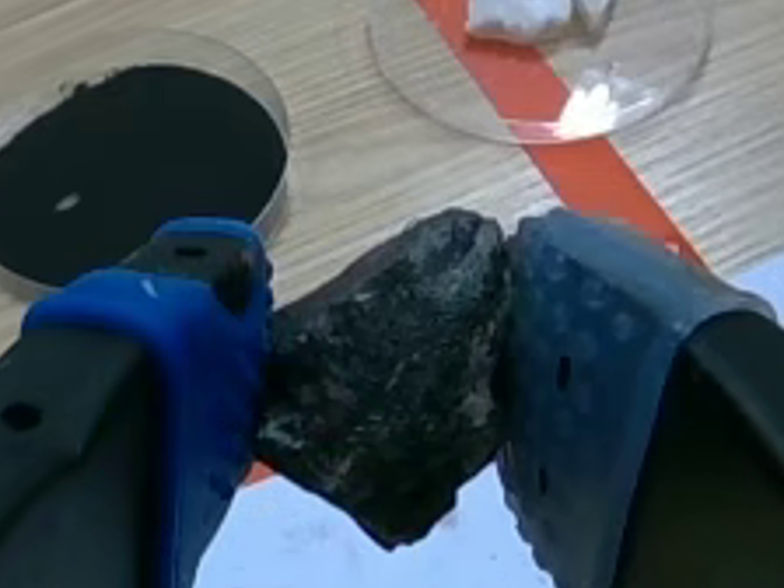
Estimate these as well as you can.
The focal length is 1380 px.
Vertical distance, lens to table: 270 millimetres
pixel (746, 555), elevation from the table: 177 millimetres
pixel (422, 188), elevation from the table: 0 millimetres
